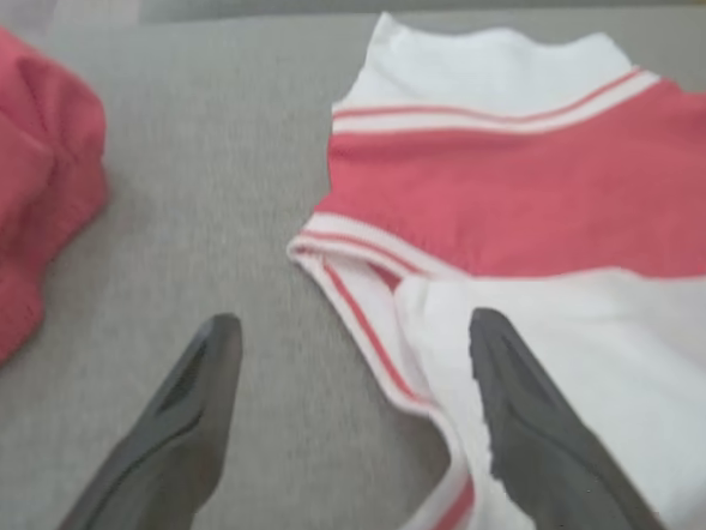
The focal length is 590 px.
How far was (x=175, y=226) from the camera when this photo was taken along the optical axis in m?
0.219

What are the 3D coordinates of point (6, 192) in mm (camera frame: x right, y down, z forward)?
(-101, -21, 170)

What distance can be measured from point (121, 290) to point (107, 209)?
0.143 feet

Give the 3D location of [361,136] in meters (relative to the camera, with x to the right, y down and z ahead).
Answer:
(0.004, -0.053, 0.244)

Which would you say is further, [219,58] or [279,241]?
[219,58]

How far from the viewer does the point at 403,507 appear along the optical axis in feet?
0.509

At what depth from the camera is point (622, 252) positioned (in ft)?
0.692

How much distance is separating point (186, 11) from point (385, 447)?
1.570ft

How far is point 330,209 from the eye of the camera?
0.220 m

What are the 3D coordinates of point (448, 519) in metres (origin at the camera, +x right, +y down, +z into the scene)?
(0.022, 0.059, 0.133)

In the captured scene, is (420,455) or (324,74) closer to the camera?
(420,455)

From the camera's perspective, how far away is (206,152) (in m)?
0.250

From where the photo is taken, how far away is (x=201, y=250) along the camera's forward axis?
21.1cm

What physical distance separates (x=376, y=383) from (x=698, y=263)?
126 mm

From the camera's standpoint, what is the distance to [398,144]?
0.242 meters

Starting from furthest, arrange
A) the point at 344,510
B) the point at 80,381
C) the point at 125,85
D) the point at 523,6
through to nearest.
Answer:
1. the point at 523,6
2. the point at 125,85
3. the point at 80,381
4. the point at 344,510

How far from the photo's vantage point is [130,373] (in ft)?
0.582

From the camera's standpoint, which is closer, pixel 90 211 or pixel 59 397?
pixel 59 397

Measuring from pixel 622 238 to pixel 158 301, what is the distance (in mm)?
167

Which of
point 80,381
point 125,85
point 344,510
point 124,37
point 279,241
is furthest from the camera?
point 124,37

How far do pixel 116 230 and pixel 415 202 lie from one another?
0.368 feet

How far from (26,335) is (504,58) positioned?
25.6 centimetres

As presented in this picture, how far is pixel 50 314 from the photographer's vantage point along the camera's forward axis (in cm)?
19.0
